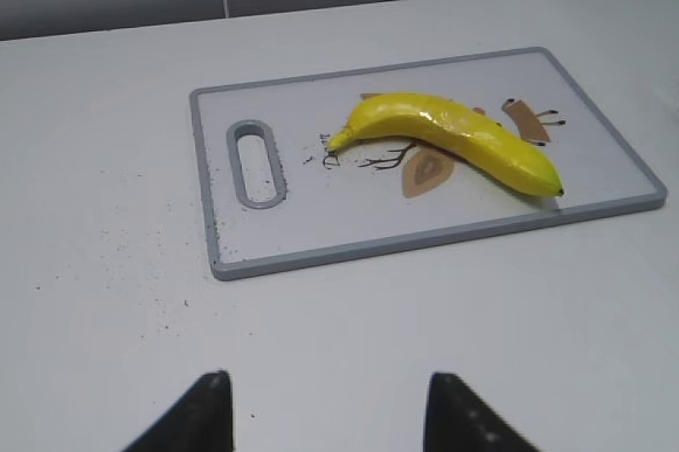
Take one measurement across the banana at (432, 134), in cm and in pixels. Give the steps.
Physical size ≈ 16.4 cm
Edges: (350, 116), (550, 160)
Size in the image = √((550 - 350)² + (160 - 116)²) = 205 px
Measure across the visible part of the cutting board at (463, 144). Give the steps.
Physical size ≈ 36.3 cm
Edges: (201, 186), (608, 121)
Size in the image = √((608 - 201)² + (186 - 121)²) = 412 px
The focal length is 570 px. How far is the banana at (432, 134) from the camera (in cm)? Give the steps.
Depth = focal length · physical size / size in the image = 570 · 16.4 / 205 = 45.6 cm
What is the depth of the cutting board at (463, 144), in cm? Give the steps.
Depth = focal length · physical size / size in the image = 570 · 36.3 / 412 = 50.2 cm
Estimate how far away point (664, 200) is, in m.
0.454
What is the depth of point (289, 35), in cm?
62.7
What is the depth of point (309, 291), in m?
0.414
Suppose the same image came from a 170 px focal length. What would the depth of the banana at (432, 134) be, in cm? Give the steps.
Depth = focal length · physical size / size in the image = 170 · 16.4 / 205 = 13.6 cm
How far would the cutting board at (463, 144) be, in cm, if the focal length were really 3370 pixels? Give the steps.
Depth = focal length · physical size / size in the image = 3370 · 36.3 / 412 = 296.9 cm
